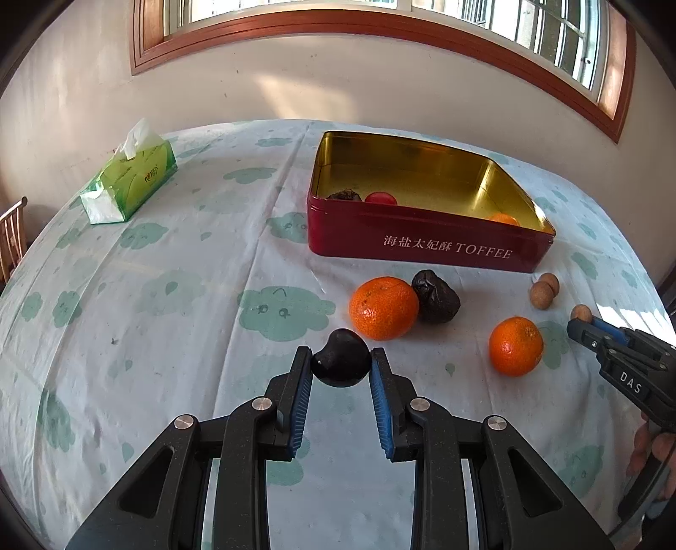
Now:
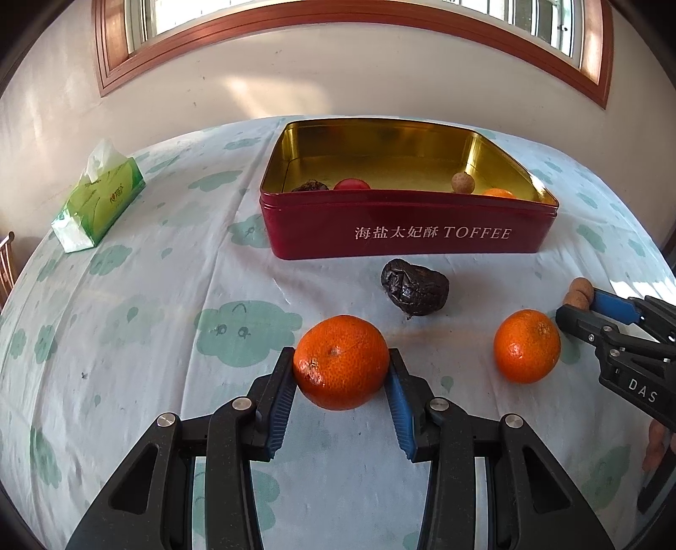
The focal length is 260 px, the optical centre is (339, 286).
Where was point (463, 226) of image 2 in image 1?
[472, 244]
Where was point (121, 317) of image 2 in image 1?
[159, 289]
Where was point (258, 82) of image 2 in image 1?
[290, 82]
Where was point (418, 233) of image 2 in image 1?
[434, 246]
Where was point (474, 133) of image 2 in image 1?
[489, 160]
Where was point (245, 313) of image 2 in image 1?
[285, 297]
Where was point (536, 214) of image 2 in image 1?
[535, 240]
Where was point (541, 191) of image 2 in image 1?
[542, 220]
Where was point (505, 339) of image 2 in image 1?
[498, 337]
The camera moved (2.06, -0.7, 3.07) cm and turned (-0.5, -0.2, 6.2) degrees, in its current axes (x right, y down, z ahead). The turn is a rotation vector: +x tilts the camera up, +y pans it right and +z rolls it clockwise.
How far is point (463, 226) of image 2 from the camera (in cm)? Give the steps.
Same point in image 1: (472, 244)
Lens distortion: too large to triangulate
Depth by eye ≈ 16.0 cm
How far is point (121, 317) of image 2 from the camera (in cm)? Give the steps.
Same point in image 1: (159, 289)
Lens distortion: too large to triangulate
Depth by eye ≈ 14.5 cm
